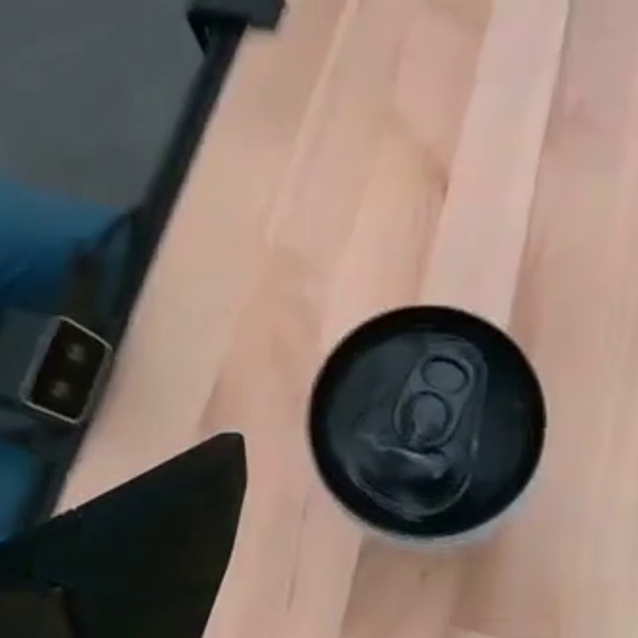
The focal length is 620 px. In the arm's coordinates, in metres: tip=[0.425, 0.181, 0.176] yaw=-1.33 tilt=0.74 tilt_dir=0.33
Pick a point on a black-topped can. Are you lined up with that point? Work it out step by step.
Black-topped can: pixel (426, 402)
Going straight down, the gripper lands at: (456, 481)
Gap right in the image ≈ -0.006 m
Gap up in the image ≈ 0.018 m
Image right, in the arm's axes = (cos(yaw), sin(yaw)) = (cos(-1.33), sin(-1.33)) = (0.238, -0.971)
Image up, in the arm's axes = (-sin(yaw), cos(yaw)) = (0.971, 0.238)
Move = gap right × image right + gap up × image up = -0.006 × (0.238, -0.971) + 0.018 × (0.971, 0.238) = (0.016, 0.010) m
Target = tip + move = (0.425, 0.181) + (0.016, 0.010) = (0.441, 0.191) m
Distance to move = √(0.016² + 0.010²) = 0.019 m
Lined up (within 0.02 m)? 0.019 < 0.02, so yes
